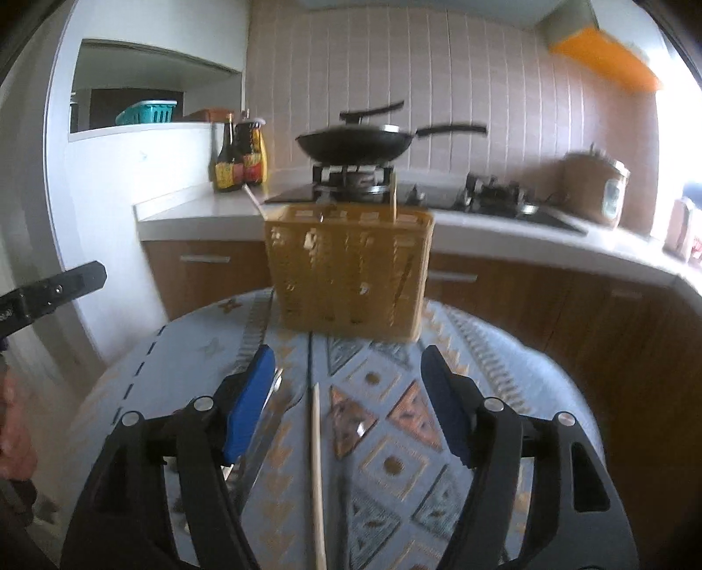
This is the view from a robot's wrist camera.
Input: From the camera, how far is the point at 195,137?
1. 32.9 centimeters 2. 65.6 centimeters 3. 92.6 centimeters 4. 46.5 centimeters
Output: 2. 65.6 centimeters
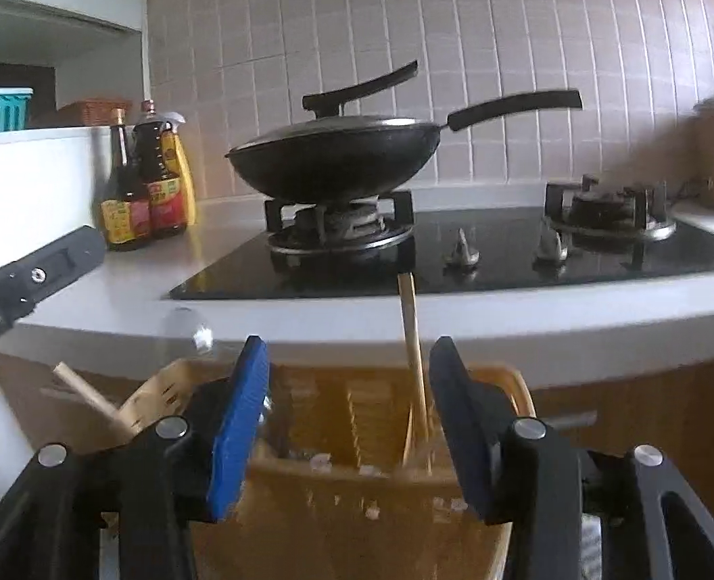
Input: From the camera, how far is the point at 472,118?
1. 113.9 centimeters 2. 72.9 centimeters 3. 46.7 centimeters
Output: 3. 46.7 centimeters
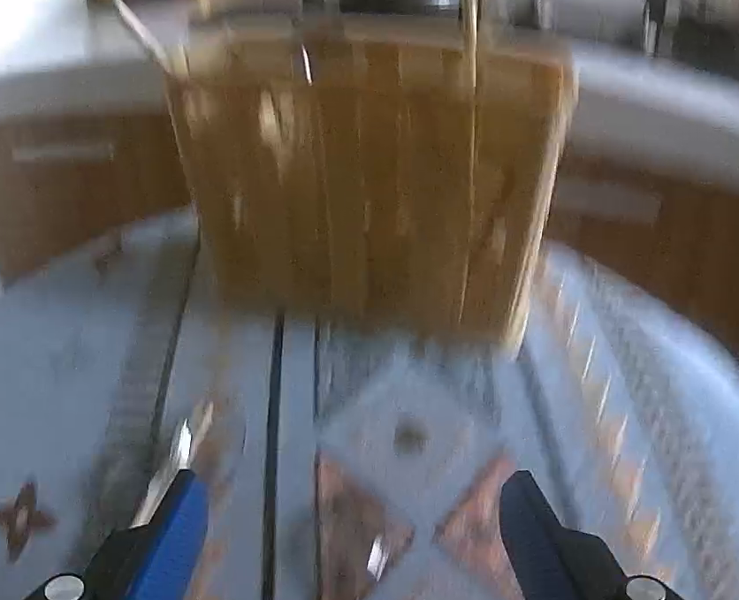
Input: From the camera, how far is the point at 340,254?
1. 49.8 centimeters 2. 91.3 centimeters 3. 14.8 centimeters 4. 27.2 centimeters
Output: 4. 27.2 centimeters
